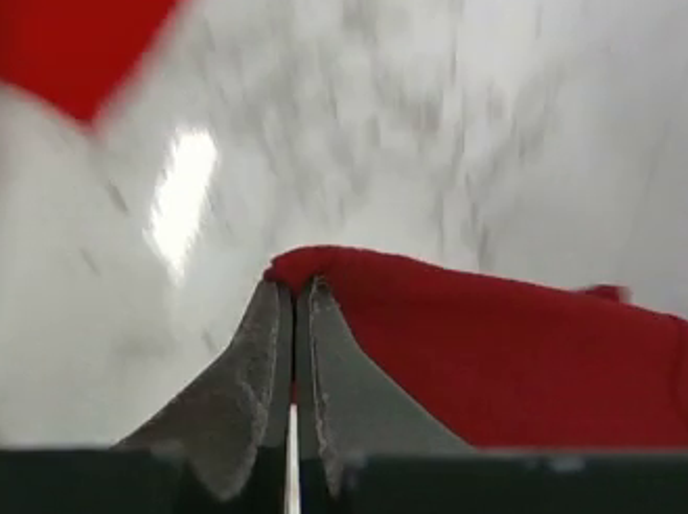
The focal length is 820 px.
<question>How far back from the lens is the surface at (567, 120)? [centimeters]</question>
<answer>38.1 cm from the camera.</answer>
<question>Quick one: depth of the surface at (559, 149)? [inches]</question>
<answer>Around 15.1 in.</answer>
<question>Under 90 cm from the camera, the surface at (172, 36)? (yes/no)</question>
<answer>yes</answer>
